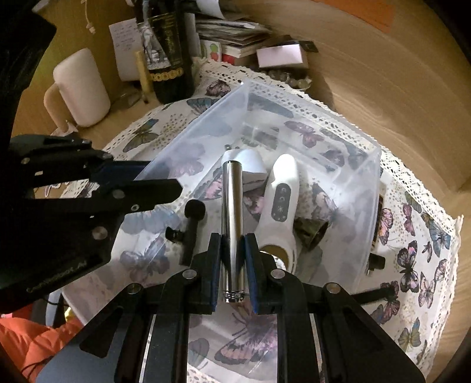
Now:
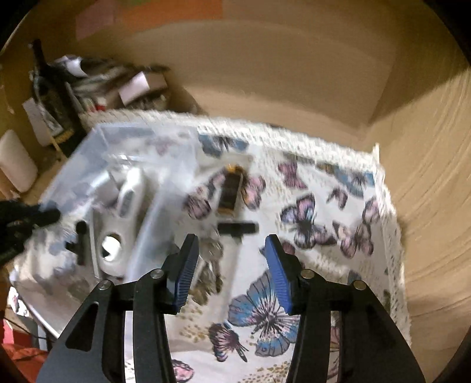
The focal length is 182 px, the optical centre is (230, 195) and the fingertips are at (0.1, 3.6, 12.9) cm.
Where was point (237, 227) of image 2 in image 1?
[374, 261]
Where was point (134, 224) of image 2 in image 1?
[293, 234]
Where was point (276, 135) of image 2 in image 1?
[403, 171]
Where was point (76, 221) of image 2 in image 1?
[187, 199]
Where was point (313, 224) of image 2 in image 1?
[412, 270]
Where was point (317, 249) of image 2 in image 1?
[409, 293]
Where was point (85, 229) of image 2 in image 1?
[202, 214]
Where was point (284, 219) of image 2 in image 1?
[399, 261]
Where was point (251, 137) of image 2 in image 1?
[385, 164]
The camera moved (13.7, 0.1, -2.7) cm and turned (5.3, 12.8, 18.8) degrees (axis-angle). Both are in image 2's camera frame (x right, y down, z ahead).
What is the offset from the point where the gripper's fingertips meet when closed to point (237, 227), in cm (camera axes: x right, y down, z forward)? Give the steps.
Match in image 1: (374, 261)
Lens distortion: too large to triangulate
Estimated depth ≈ 20.9 cm
Right of the camera ≈ 0.7 cm
Down from the camera ≈ 3.8 cm
Offset = (right, down, depth) - fingertips = (0.7, 3.8, 20.9) - (0.1, 3.6, 12.9) = (0.6, 0.2, 8.0) cm
Between the fingers? no
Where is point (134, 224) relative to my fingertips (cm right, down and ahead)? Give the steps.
Match in image 1: (293, 234)
Lens distortion: too large to triangulate
Estimated depth ≈ 17.8 cm
Right of the camera ≈ -10.6 cm
Down from the camera ≈ 3.2 cm
Offset = (right, down, depth) - fingertips = (-10.6, 3.2, 17.8) - (0.1, 3.6, 12.9) = (-10.7, -0.4, 4.9) cm
Between the fingers? no
